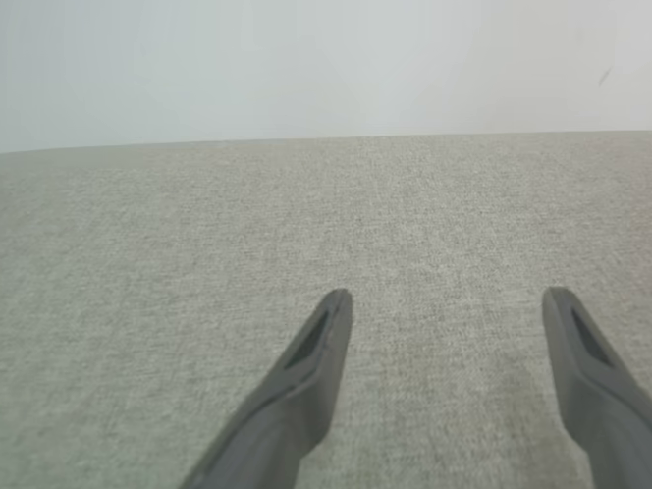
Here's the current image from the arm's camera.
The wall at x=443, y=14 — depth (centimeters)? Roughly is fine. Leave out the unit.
41

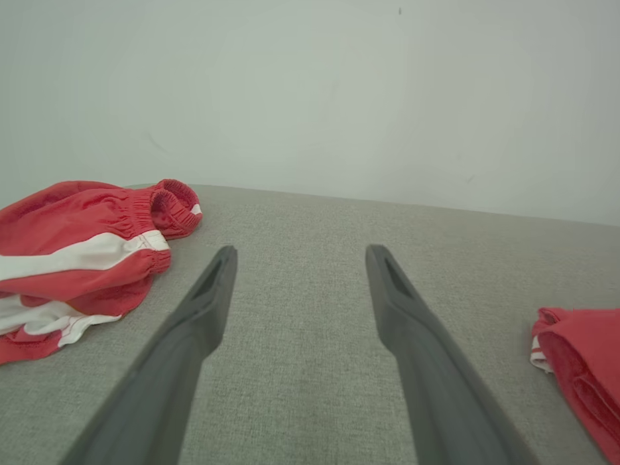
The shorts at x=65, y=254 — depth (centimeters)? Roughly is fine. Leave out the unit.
20

